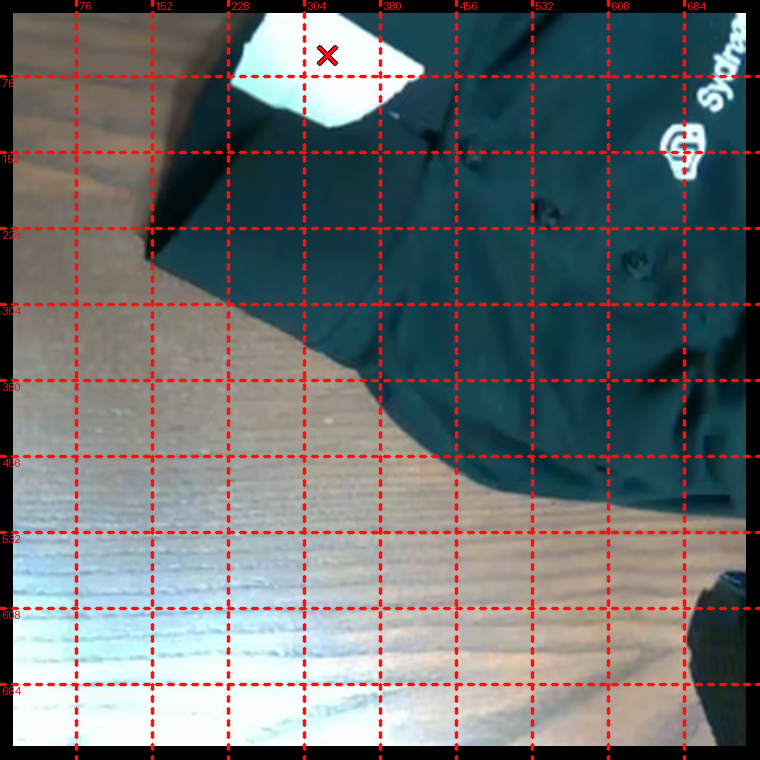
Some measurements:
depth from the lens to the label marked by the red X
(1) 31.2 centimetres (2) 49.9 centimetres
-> (1)
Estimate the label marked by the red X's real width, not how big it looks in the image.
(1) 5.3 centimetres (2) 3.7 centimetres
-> (1)
